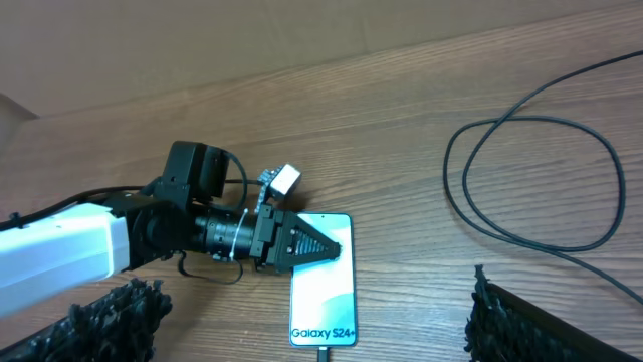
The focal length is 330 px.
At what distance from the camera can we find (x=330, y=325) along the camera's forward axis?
1.225 feet

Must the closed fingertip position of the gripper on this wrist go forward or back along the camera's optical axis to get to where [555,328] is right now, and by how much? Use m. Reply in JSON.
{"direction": "back", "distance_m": 0.029}

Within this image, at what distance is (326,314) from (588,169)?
0.357 metres

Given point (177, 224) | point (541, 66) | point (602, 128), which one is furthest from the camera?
point (541, 66)

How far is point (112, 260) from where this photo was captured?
0.271 meters

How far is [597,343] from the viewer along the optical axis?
0.061 meters

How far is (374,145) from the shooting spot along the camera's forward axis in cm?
48.9

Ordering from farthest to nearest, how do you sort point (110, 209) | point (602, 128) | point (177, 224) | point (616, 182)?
point (602, 128), point (616, 182), point (177, 224), point (110, 209)

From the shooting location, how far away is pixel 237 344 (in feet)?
1.326

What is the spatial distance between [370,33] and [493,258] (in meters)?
0.403

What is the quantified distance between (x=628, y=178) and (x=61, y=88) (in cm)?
100.1

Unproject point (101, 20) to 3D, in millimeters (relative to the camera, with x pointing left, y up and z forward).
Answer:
(376, 276, 561)

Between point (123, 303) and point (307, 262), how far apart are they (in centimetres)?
31.0

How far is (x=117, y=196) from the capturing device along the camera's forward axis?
0.319 metres

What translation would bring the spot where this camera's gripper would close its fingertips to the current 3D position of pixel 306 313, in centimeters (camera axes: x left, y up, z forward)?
(1.4, -12.4, 29.2)

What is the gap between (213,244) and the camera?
1.197 feet

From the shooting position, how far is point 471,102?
477 mm

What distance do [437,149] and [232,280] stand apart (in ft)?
1.105

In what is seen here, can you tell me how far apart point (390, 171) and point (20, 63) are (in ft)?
2.518

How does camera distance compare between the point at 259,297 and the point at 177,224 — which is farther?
the point at 259,297

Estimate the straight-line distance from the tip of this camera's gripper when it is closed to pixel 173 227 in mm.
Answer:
270

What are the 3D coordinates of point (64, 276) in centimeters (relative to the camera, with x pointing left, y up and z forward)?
(19.2, -7.3, 24.4)

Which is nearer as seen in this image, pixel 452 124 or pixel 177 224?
pixel 177 224

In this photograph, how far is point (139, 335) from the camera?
84 millimetres

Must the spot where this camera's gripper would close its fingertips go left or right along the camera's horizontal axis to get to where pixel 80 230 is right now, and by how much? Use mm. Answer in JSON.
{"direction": "left", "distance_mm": 185}

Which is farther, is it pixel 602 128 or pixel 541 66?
pixel 541 66

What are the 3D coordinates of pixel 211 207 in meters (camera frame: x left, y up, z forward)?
(0.126, -0.033, 0.382)
